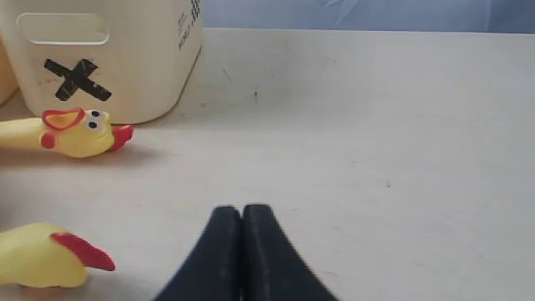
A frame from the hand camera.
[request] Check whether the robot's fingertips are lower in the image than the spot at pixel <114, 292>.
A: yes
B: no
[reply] B
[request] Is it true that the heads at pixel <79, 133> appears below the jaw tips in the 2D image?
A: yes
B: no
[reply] B
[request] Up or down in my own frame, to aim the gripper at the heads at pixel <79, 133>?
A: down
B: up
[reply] A
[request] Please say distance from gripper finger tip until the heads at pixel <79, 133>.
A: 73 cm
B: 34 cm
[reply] B
